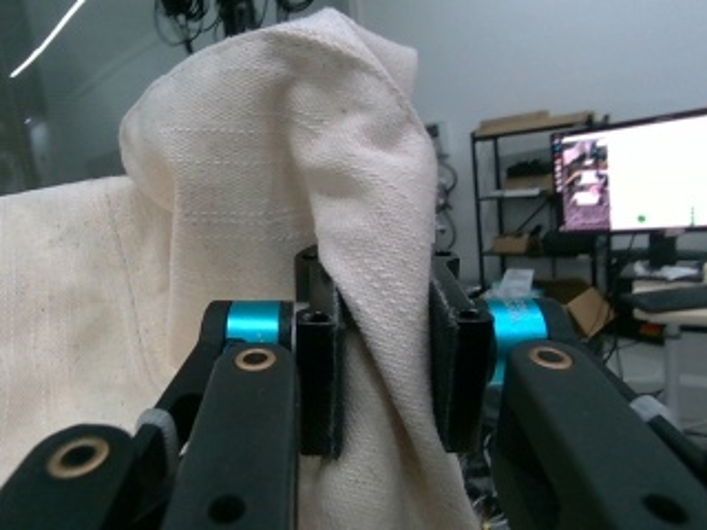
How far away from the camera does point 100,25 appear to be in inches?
115.95

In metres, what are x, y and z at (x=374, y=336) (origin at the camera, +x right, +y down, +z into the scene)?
(0.004, 0.013, 0.089)

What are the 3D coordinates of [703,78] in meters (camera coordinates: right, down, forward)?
(1.772, -0.948, 2.539)

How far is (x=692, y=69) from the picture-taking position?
8.399 ft

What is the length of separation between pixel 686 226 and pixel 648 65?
1577 mm

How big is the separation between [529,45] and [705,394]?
83.15 inches

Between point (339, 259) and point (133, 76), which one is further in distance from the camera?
point (133, 76)

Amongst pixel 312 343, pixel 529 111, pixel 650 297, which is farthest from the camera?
pixel 529 111

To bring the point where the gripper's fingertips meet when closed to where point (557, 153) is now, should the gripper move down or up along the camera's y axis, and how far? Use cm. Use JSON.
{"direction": "up", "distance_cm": 39.0}

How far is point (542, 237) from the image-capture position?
314.4cm

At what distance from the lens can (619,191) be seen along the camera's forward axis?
5.294 ft

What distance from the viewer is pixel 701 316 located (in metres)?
1.269

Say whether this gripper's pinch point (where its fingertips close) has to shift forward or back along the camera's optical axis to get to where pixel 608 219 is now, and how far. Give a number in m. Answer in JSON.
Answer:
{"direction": "forward", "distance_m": 1.539}

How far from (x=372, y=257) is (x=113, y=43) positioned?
361.2 centimetres

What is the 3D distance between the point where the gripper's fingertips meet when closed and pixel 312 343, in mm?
31

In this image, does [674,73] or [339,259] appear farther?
[674,73]

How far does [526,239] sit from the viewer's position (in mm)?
3177

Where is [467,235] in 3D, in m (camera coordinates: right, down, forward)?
(0.813, -0.215, 3.519)

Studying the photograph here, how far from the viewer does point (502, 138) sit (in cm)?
331.0

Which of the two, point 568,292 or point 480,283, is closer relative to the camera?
point 568,292

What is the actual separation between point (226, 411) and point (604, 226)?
182.6 centimetres

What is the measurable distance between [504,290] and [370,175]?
9.319 ft

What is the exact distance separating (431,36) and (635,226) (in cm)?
225.8

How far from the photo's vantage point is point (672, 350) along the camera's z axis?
5.498 feet

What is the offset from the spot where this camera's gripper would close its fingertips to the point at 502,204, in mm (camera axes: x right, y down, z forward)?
(1061, -442, 3402)

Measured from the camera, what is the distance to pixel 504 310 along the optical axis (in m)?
0.089

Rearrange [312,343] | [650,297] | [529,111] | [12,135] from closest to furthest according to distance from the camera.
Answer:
[312,343]
[650,297]
[12,135]
[529,111]
